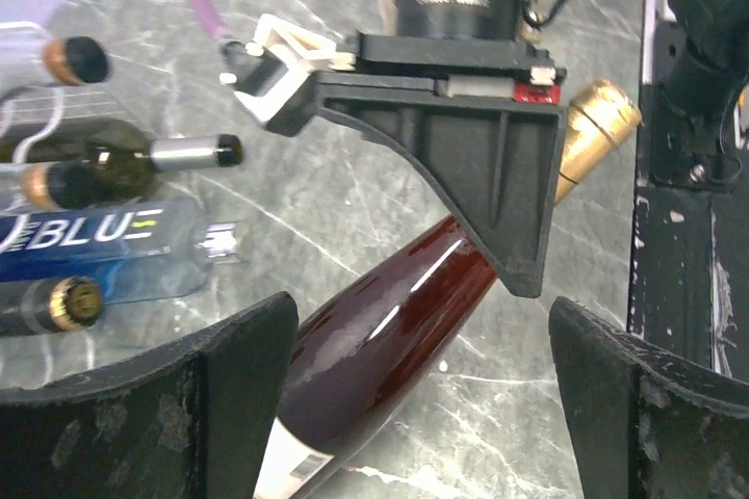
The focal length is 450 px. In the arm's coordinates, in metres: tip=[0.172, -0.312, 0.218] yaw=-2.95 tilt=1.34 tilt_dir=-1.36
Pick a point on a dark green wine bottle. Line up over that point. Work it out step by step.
Dark green wine bottle: at (102, 140)
Spot straight below the gripper: (456, 396)
Gap right in the picture ≈ -0.296 m
Gap up in the picture ≈ 0.199 m
Picture right, in the arm's axes = (cos(yaw), sin(yaw)) = (cos(-2.95), sin(-2.95)) = (-0.982, -0.190)
Picture up, in the arm's axes = (-sin(yaw), cos(yaw)) = (0.190, -0.982)
Move = gap right × picture right + gap up × picture up = -0.296 × (-0.982, -0.190) + 0.199 × (0.190, -0.982) = (0.328, -0.139) m
Goal = tip + move = (0.172, -0.312) + (0.328, -0.139) = (0.500, -0.451) m
Distance to move = √(0.328² + (-0.139)²) = 0.356 m
Lined up before the move (within 0.02 m)? 0.356 ≥ 0.02, so no
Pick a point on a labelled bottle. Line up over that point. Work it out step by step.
Labelled bottle: at (145, 246)
Spot straight below the gripper: (456, 396)
Gap right in the picture ≈ -0.221 m
Gap up in the picture ≈ 0.094 m
Picture right, in the arm's axes = (cos(yaw), sin(yaw)) = (cos(-2.95), sin(-2.95)) = (-0.982, -0.190)
Picture up, in the arm's axes = (-sin(yaw), cos(yaw)) = (0.190, -0.982)
Move = gap right × picture right + gap up × picture up = -0.221 × (-0.982, -0.190) + 0.094 × (0.190, -0.982) = (0.235, -0.050) m
Goal = tip + move = (0.172, -0.312) + (0.235, -0.050) = (0.407, -0.362) m
Distance to move = √(0.235² + (-0.050)²) = 0.240 m
Lined up before the move (within 0.02 m)? 0.240 ≥ 0.02, so no
